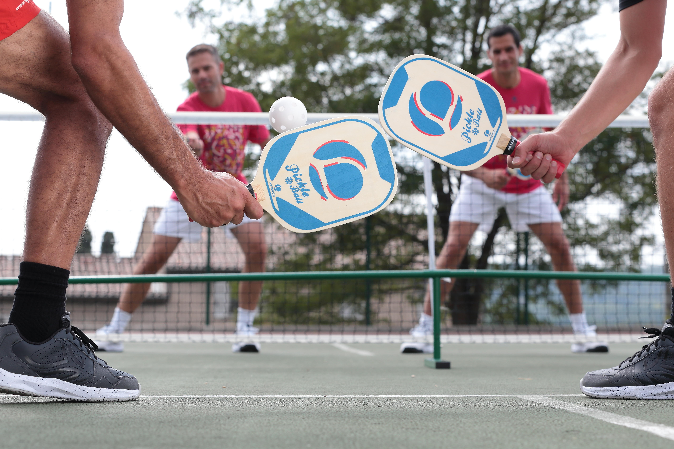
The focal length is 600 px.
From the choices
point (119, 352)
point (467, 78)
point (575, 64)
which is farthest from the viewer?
point (575, 64)

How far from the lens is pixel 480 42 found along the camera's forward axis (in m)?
15.2

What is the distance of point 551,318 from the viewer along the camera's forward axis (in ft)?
41.6

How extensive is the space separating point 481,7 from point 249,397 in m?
14.8

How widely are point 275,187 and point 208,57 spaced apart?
325 cm

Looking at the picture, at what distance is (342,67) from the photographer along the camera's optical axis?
15.8 meters

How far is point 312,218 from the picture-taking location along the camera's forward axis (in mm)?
2099

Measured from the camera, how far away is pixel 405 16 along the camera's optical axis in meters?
15.8

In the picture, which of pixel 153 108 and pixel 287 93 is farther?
pixel 287 93

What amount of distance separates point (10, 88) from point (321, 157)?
1.00 meters

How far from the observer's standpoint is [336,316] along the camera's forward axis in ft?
40.5

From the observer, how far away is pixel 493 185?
14.8 ft

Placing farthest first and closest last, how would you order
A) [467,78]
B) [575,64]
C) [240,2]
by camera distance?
1. [240,2]
2. [575,64]
3. [467,78]

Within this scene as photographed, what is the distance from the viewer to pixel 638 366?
6.79 ft

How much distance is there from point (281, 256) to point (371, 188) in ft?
32.5

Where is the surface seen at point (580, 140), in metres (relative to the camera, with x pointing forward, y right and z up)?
(2.24, 0.91, 0.31)

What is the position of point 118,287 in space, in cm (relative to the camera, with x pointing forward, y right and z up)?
(668, -243, -70)

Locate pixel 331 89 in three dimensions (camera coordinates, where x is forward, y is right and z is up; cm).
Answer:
(1575, -15, 356)

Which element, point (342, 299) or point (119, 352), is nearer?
point (119, 352)

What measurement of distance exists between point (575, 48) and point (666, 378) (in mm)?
14874

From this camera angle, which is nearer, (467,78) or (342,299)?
(467,78)

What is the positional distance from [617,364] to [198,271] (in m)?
6.24

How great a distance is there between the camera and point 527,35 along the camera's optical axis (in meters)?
14.9
